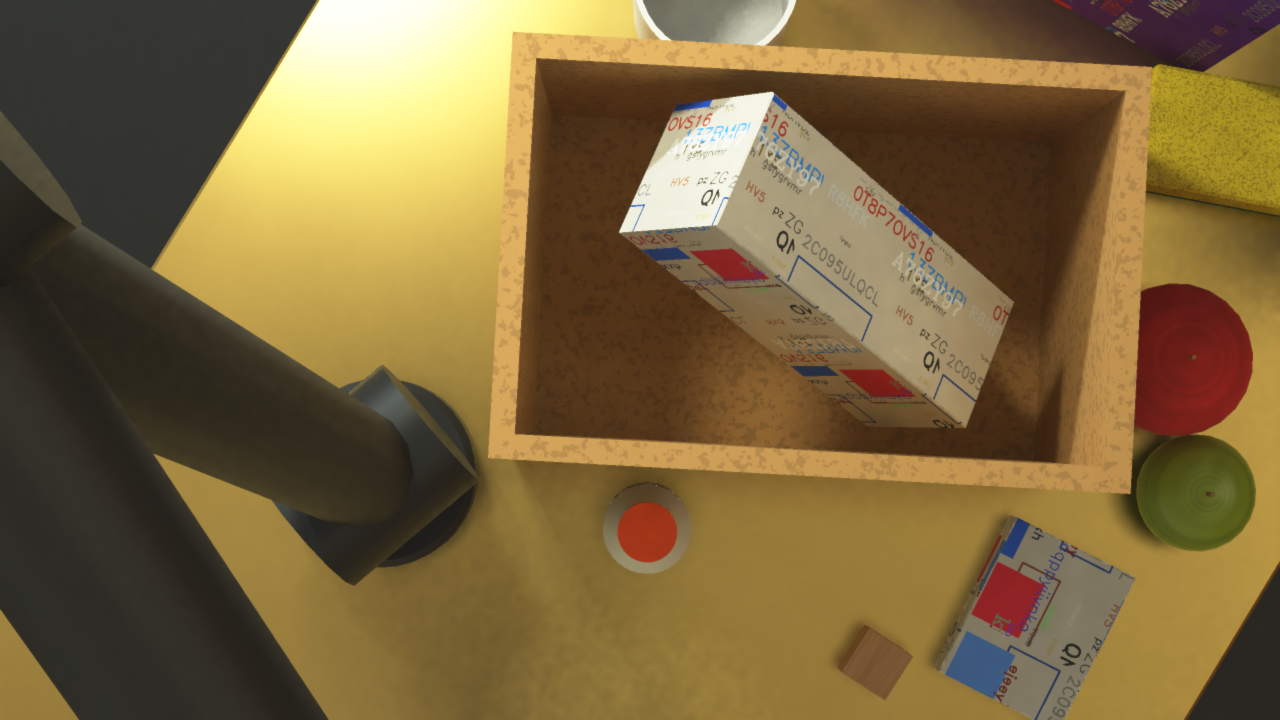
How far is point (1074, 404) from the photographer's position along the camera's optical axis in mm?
1283

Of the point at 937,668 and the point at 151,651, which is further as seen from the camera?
the point at 937,668

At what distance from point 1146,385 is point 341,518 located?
1.411 ft

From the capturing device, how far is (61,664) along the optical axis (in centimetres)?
70.9

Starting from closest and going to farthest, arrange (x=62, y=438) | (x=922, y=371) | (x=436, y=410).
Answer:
(x=62, y=438) < (x=922, y=371) < (x=436, y=410)

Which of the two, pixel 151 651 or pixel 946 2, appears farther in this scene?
pixel 946 2

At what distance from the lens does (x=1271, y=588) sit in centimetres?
216.4

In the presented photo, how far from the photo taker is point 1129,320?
3.898 ft

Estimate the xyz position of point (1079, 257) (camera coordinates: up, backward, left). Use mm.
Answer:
(52, -1293, -223)

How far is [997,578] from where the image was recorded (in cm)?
137.6

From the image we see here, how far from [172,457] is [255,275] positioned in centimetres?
44.2

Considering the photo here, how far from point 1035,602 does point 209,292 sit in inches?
19.05

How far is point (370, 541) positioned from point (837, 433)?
278 mm

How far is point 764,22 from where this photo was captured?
140.9 centimetres

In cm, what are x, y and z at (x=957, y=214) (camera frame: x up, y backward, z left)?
(8.0, -140.7, -17.6)

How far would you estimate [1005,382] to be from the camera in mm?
1404

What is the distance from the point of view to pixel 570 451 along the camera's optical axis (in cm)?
118.6
